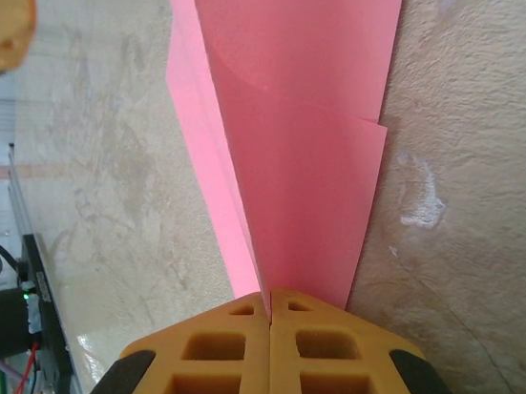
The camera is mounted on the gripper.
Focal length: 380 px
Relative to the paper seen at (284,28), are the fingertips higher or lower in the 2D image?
Lower
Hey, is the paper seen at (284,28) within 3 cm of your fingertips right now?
No
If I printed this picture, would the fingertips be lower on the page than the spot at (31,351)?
No
